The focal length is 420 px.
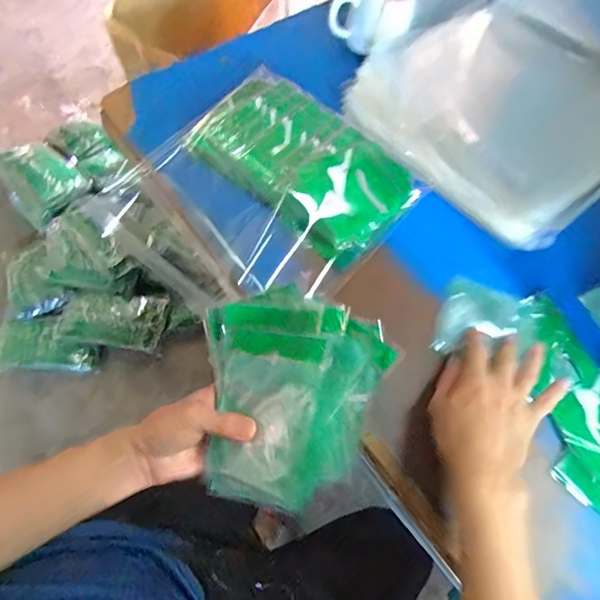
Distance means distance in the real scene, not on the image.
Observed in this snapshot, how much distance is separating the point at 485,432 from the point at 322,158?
0.345 m

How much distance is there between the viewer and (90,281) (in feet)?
3.709

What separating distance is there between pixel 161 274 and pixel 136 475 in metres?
0.812

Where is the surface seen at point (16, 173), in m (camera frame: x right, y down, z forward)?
(-0.839, -0.373, 1.245)

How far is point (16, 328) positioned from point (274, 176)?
1.000 metres

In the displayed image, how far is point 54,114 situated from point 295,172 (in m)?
1.315

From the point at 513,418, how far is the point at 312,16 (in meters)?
0.640

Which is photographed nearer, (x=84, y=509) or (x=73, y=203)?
(x=84, y=509)

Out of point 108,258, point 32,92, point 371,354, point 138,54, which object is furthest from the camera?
point 32,92

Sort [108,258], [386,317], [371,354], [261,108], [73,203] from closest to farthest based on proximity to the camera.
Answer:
[371,354] → [386,317] → [261,108] → [108,258] → [73,203]

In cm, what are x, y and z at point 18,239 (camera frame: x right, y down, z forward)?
(-87.4, -18.7, 130.4)

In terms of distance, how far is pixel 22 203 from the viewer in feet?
4.144

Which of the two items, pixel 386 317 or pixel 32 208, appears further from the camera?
pixel 32 208

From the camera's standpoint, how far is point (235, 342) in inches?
16.01

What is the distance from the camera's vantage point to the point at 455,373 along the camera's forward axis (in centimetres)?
41.9

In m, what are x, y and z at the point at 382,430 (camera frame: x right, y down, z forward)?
(0.085, 0.134, 0.431)

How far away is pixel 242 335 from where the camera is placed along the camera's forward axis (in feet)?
1.316

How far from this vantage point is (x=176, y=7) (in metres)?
0.870

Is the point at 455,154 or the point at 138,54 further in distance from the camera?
the point at 138,54

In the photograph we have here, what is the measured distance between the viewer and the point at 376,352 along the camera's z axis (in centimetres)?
38.6

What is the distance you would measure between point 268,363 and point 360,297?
0.144m

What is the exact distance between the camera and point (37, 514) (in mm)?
370

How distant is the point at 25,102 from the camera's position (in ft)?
4.780
